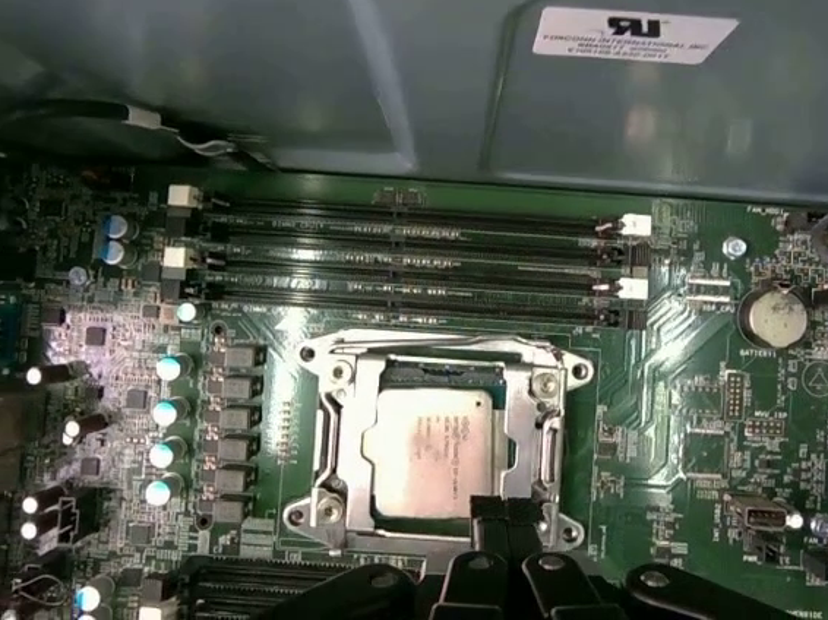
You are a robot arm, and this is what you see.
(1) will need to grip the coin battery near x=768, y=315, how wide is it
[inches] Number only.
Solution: 0.9
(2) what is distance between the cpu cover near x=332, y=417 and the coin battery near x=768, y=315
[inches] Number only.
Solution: 6.0
